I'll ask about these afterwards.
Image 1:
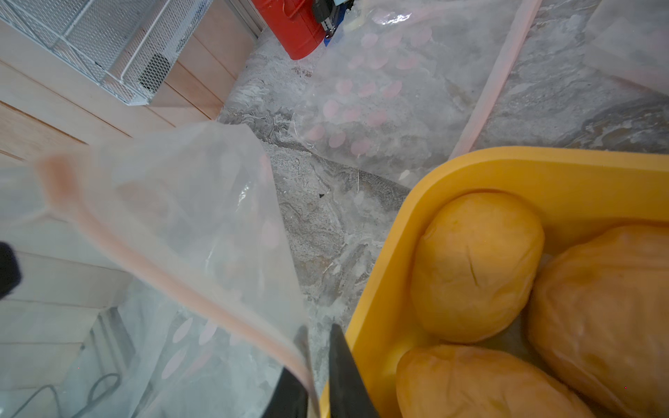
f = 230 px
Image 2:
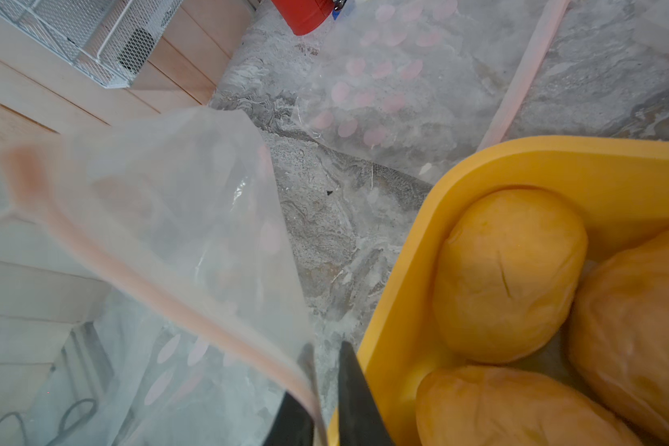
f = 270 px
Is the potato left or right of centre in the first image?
Right.
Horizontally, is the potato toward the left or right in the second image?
Right.
